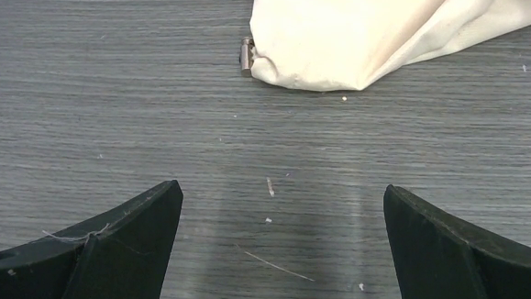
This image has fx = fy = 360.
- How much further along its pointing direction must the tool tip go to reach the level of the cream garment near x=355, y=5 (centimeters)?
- 11.3 centimeters
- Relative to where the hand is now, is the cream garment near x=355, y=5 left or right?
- right
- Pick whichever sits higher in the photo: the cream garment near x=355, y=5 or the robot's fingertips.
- the cream garment near x=355, y=5
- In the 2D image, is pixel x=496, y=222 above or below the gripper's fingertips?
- below
